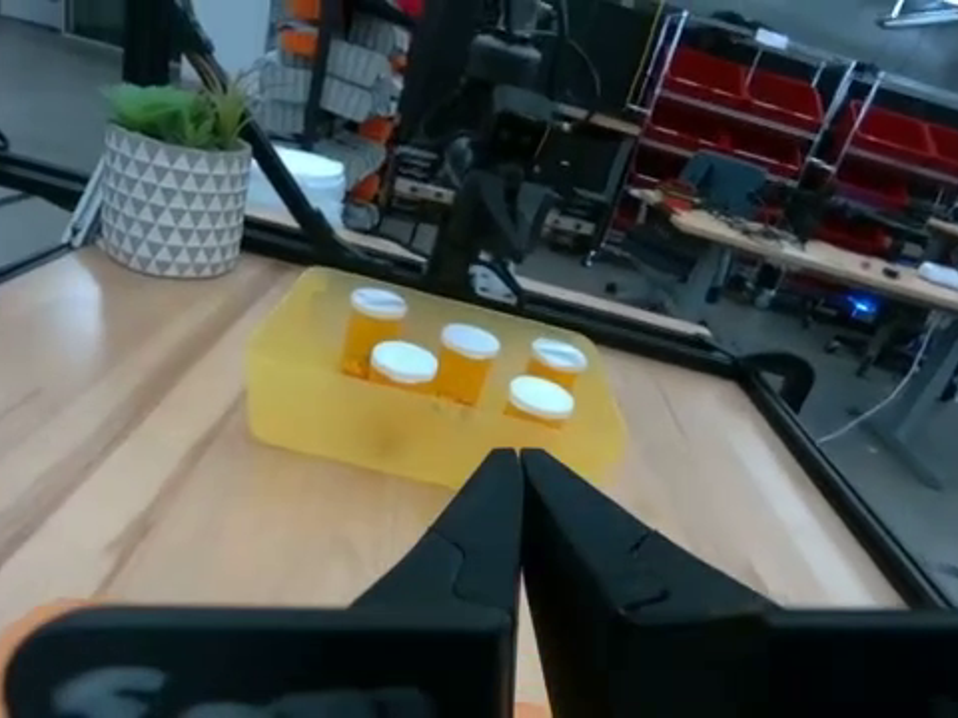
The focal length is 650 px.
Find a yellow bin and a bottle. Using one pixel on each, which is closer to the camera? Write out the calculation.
Yellow bin: at (358, 421), depth ~ 40.8 cm
Bottle: at (380, 308), depth ~ 50.5 cm
Depths: 40.8 < 50.5
Answer: yellow bin
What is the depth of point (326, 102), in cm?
264.9
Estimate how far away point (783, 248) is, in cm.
249.0
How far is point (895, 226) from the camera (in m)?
3.467
